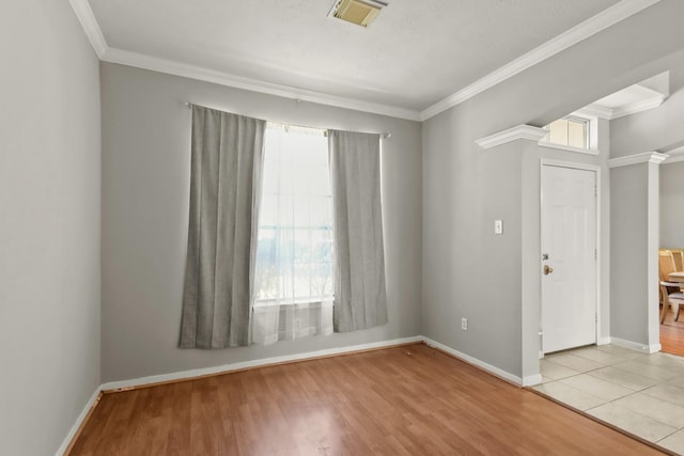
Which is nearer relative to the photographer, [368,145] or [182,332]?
[182,332]

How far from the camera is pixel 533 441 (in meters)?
2.12

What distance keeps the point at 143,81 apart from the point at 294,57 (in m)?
1.29

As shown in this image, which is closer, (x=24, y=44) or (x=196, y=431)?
(x=24, y=44)

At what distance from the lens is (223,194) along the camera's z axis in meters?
3.09

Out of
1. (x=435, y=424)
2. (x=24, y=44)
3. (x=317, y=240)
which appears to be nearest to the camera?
(x=24, y=44)

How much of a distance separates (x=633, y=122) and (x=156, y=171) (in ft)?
16.6

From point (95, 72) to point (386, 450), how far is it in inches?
133

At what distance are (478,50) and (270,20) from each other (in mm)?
1630

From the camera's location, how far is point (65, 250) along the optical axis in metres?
2.03

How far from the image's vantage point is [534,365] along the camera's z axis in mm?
2930

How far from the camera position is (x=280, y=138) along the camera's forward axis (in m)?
3.39

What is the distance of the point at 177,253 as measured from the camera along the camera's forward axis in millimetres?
2982

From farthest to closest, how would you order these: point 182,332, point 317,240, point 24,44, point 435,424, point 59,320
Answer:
point 317,240, point 182,332, point 435,424, point 59,320, point 24,44

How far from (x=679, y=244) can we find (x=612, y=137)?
3603 mm

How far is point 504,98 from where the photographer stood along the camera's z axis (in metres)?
3.07

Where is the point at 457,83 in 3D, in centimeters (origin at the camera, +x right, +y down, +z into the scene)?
(114, -142, 335)

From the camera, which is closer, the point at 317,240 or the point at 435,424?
the point at 435,424

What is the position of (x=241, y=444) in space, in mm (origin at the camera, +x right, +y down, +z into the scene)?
(-618, 1327, 2082)

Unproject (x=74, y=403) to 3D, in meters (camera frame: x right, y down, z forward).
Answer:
(-1.69, 1.11, 2.15)

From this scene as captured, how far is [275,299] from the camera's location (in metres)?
3.31

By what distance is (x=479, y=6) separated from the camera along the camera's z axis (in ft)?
7.25

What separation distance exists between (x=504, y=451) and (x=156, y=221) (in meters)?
3.04
